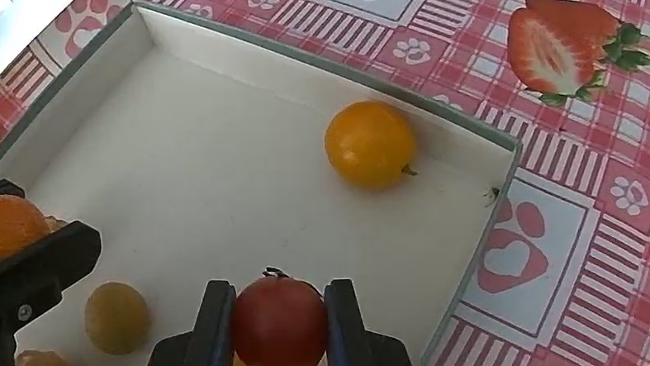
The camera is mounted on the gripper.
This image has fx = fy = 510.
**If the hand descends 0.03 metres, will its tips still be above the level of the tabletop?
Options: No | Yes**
Yes

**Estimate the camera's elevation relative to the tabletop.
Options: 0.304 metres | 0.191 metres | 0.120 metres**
0.191 metres

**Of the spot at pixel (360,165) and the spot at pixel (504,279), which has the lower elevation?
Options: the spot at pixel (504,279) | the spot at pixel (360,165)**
the spot at pixel (504,279)

